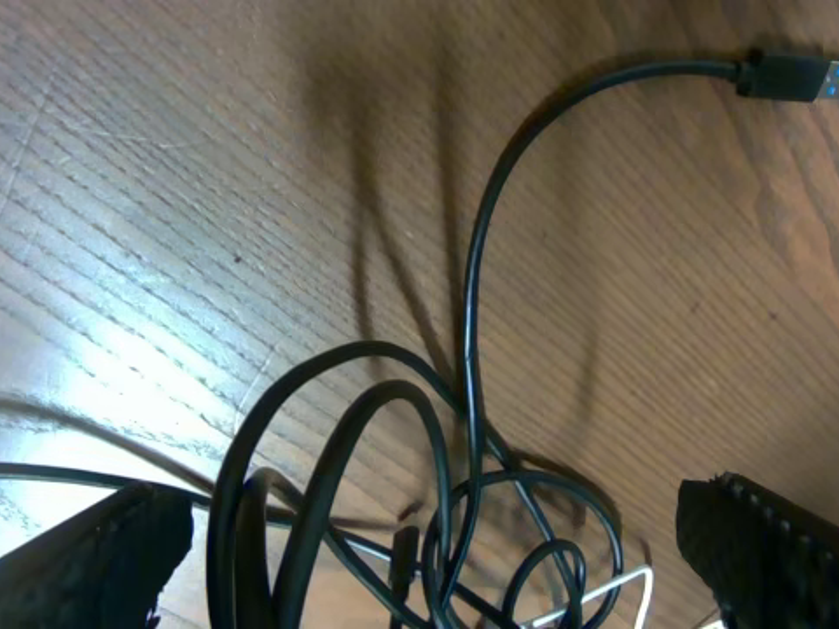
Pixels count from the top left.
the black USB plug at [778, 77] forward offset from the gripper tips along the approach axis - 5.2 inches.
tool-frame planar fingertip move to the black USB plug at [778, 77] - Right: 4.5 inches / up: 2.4 inches.
